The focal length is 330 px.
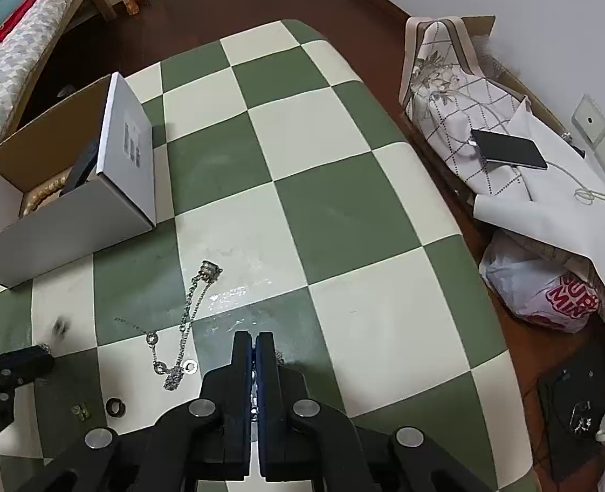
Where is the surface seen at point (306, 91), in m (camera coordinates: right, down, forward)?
(0.007, -0.136, 0.271)

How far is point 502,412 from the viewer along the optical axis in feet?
0.503

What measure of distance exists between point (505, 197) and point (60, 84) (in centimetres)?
190.7

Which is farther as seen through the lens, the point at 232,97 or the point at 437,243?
the point at 232,97

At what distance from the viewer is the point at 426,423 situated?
0.158 m

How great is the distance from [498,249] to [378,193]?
497 millimetres

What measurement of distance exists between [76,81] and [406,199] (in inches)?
67.27

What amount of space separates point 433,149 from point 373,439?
63.4 centimetres

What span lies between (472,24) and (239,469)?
0.804 metres

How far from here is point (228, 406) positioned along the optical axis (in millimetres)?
80

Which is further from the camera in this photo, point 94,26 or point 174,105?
point 94,26

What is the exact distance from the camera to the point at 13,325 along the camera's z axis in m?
0.208

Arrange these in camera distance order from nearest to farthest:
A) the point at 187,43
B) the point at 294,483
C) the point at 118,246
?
1. the point at 294,483
2. the point at 118,246
3. the point at 187,43

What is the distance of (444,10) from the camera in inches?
29.73

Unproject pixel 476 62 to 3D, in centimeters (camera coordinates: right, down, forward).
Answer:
(41.6, -41.4, 60.2)

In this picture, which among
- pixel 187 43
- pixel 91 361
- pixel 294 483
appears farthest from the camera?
pixel 187 43

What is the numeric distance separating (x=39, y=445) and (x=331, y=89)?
38.6 cm

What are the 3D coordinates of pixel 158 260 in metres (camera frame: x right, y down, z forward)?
(-0.100, 0.010, 0.218)

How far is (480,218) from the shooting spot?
491 mm

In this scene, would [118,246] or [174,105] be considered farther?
[174,105]

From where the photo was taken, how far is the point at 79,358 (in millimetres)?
191

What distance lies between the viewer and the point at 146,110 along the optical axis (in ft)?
0.962

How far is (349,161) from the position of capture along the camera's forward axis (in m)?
0.235
